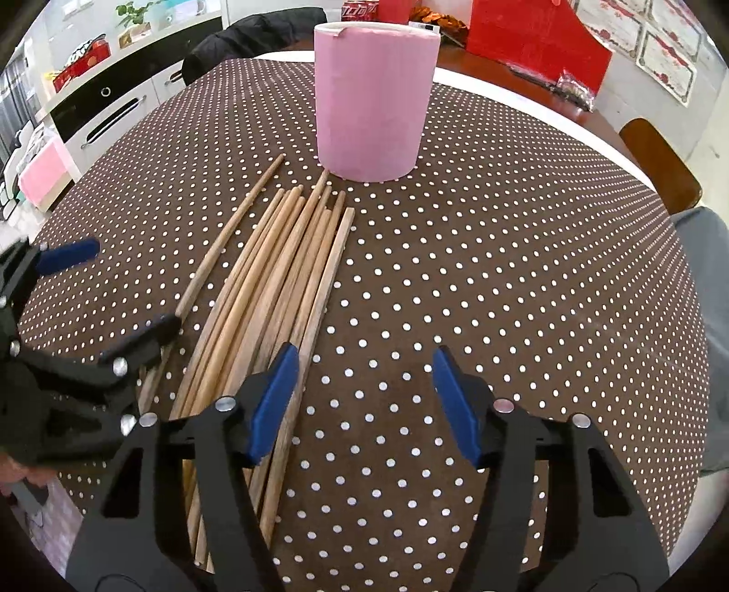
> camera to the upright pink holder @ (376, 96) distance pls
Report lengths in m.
Maybe 0.137 meters.
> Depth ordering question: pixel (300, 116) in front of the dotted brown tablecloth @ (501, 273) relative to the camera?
No.
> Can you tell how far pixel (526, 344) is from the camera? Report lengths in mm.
Maybe 138 millimeters.
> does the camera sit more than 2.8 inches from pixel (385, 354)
Yes.
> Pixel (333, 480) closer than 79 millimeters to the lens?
No.
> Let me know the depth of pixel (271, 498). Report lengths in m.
Its depth is about 0.092 meters.
